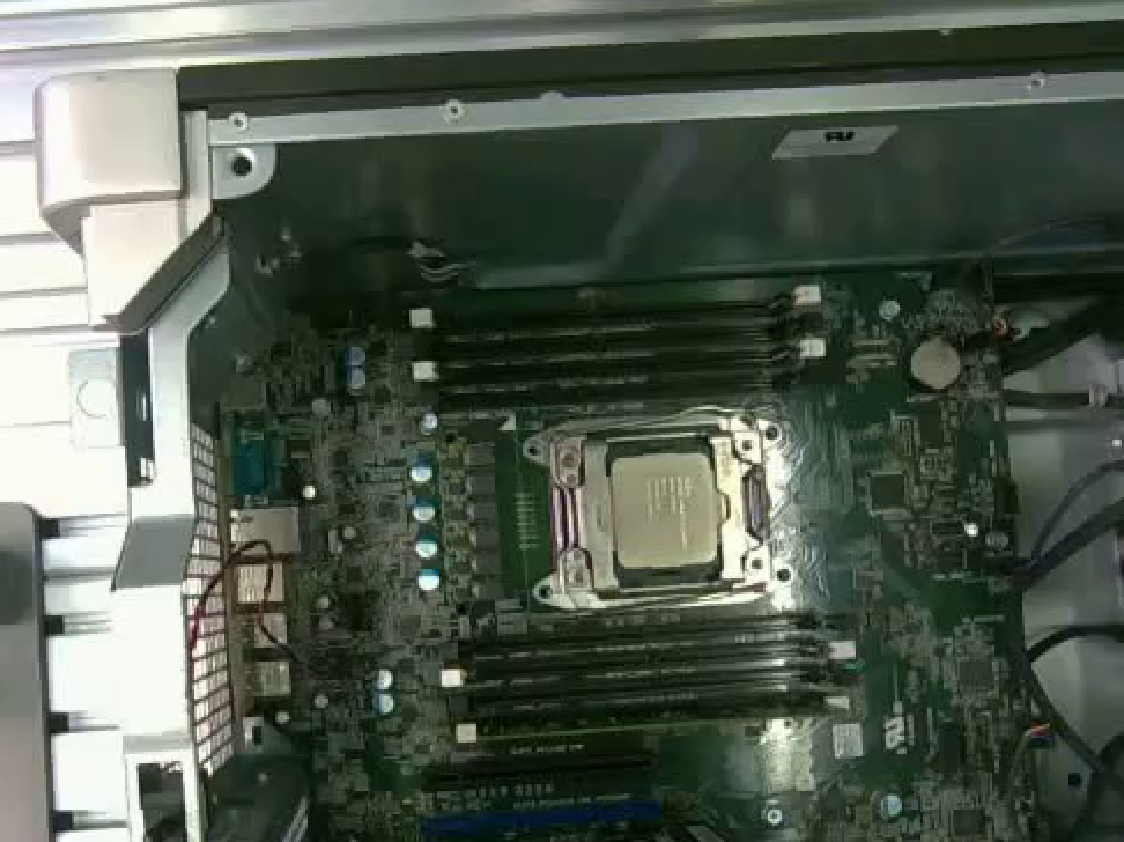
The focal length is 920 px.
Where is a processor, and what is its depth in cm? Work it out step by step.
Pixel: (667, 507)
Edge pixels: (661, 454), (670, 567)
Size in pixels = √((670 − 661)² + (567 − 454)²) = 113 px
Real size ≈ 4.4 cm
Distance from the camera = focal length × real size ÷ size in pixels = 920 × 4.4 ÷ 113 = 35.8 cm
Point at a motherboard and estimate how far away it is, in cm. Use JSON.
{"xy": [949, 556], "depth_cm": 36.1}
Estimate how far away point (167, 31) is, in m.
0.382
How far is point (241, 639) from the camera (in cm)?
33.5
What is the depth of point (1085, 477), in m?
0.369
